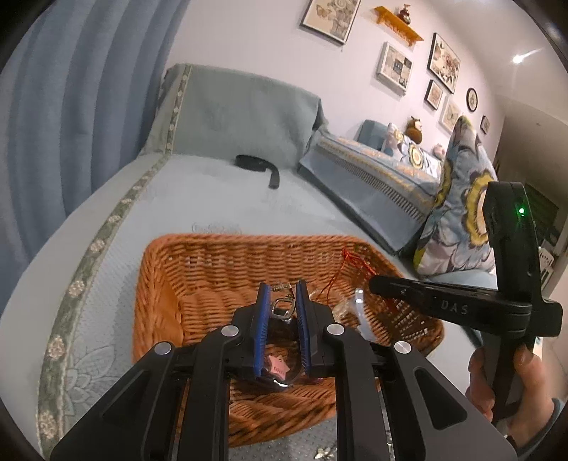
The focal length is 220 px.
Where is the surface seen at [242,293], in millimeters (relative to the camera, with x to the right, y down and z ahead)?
(-45, 66, 236)

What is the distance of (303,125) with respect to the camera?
99.2 cm

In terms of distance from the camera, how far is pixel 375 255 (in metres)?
0.287

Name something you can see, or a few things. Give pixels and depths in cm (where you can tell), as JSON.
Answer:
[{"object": "red cord", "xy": [350, 257]}, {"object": "orange wicker basket", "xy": [199, 270], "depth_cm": 22.0}, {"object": "pink star", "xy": [279, 365], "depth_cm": 14.4}, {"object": "black strap", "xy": [259, 165], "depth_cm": 88.5}]

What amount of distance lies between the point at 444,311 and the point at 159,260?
228mm

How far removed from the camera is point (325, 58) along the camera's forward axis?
3.114ft

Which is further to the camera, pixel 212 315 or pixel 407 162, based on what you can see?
pixel 407 162

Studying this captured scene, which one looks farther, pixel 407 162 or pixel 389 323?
pixel 407 162

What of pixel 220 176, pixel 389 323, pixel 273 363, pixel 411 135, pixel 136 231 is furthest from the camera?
pixel 411 135

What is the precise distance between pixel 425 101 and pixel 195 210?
6.165 ft

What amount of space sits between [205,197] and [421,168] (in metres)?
1.305

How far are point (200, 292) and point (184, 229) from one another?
0.151m

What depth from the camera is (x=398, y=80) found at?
1.090 m

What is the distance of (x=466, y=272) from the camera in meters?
0.382

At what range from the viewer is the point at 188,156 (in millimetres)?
835

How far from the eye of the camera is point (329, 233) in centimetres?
47.9

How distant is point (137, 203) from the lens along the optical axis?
367mm

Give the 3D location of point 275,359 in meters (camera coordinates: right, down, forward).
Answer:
(-0.006, 0.097, 0.149)
